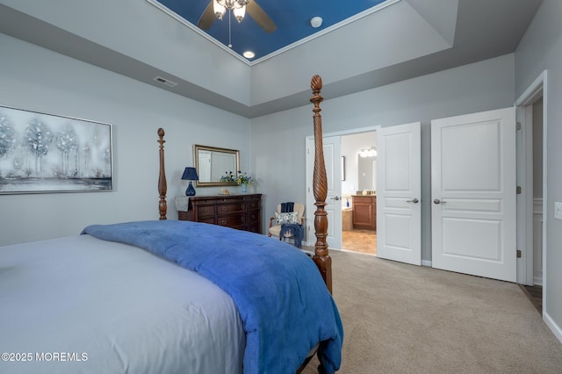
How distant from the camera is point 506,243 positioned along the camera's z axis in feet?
9.35

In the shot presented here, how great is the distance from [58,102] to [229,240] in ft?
9.89

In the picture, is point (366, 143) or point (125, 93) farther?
point (366, 143)

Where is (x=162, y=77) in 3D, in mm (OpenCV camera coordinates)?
(-1713, -1586, 3447)

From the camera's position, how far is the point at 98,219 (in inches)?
123

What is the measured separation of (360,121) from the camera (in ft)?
13.2

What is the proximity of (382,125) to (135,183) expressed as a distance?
3885 millimetres

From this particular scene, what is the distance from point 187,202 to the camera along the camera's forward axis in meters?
3.76

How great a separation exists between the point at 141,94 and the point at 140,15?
102 cm

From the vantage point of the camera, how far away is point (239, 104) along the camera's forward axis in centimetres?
446

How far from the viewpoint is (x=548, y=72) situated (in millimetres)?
2014

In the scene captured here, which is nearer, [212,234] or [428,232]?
[212,234]

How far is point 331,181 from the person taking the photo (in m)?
4.38

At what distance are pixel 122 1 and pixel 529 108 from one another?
4.92 meters

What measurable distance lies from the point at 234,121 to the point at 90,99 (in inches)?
98.0

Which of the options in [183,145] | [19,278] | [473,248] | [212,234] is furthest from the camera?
[183,145]

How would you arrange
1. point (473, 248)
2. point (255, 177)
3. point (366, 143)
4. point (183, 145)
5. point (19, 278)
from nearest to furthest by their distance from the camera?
point (19, 278)
point (473, 248)
point (183, 145)
point (255, 177)
point (366, 143)

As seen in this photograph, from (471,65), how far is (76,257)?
460 cm

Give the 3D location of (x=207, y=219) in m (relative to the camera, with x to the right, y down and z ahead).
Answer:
(-1.20, 0.53, 3.90)

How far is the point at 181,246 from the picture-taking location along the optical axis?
131 cm

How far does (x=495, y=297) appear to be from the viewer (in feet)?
8.10

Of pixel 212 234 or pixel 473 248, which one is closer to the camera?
pixel 212 234

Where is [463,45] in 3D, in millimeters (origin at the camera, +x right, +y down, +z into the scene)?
(2117, -1648, 2762)
